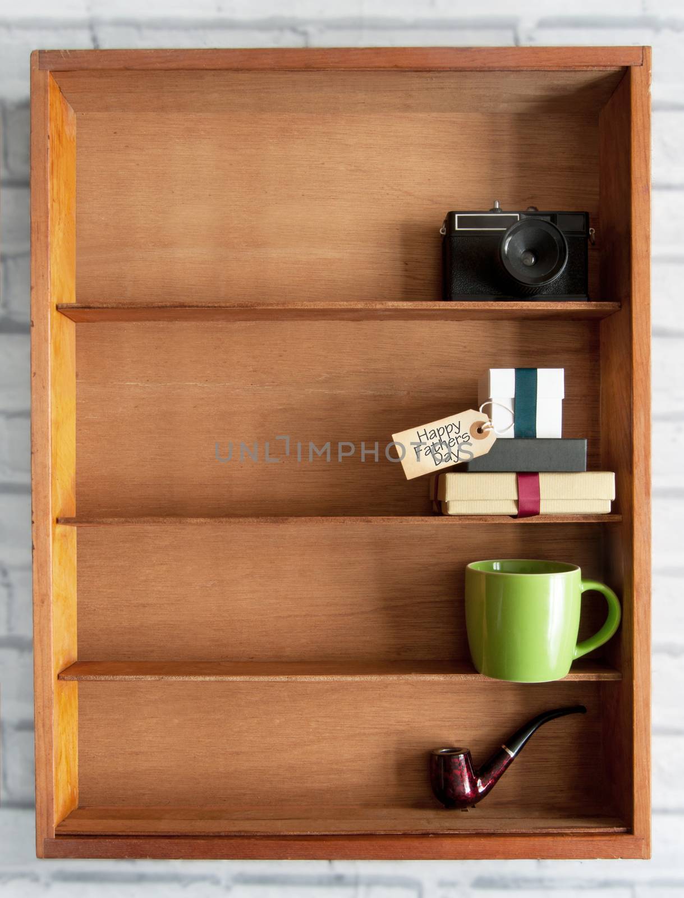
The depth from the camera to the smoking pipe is 82.4cm.
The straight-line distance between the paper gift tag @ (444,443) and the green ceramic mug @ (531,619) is 14.8cm.
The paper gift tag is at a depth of 78.7cm.
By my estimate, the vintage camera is 80.9cm from the camera.
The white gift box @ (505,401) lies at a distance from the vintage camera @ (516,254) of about 11.6cm.
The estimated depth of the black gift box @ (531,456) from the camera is 79.4cm.
